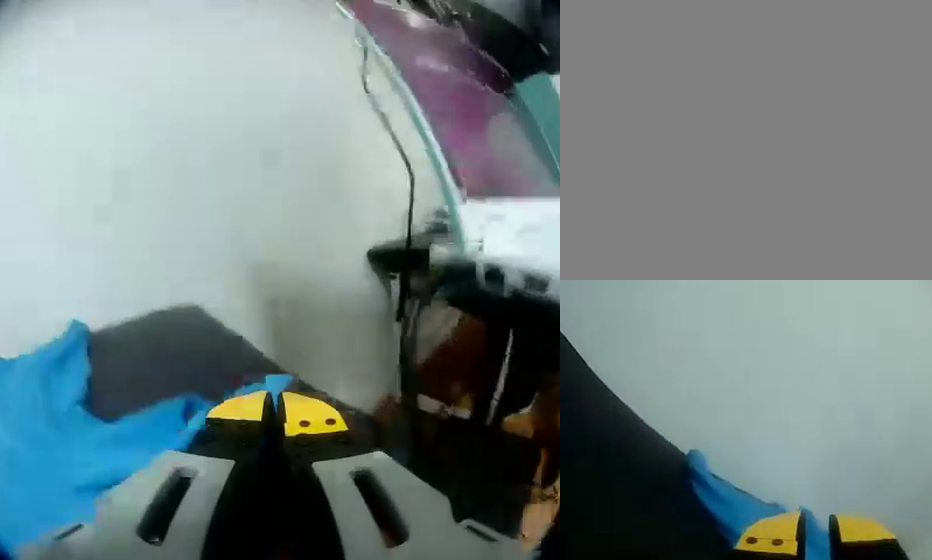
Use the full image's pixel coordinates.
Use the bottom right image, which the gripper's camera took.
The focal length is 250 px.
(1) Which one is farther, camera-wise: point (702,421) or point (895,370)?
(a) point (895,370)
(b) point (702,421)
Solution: (a)
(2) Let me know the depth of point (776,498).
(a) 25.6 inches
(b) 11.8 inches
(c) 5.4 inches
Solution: (a)
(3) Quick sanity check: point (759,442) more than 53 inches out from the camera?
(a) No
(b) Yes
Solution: (a)
